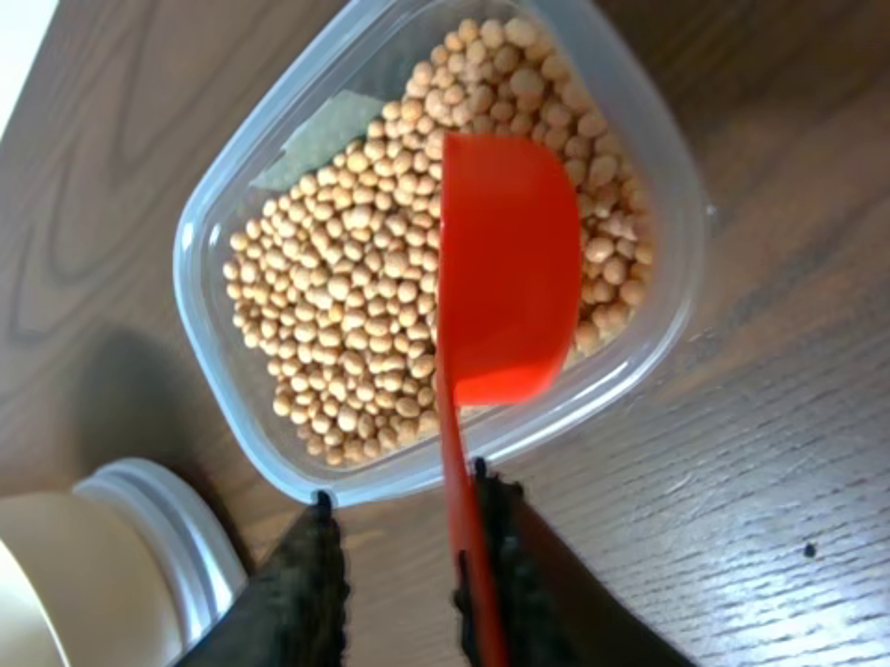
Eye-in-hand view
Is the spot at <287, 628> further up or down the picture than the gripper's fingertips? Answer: Down
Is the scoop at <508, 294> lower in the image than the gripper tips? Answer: No
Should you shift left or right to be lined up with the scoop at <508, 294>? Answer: Right
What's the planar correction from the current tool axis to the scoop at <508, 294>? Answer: Right by 2.3 cm, up by 2.7 cm
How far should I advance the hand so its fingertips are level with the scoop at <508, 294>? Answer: Approximately 4.2 cm
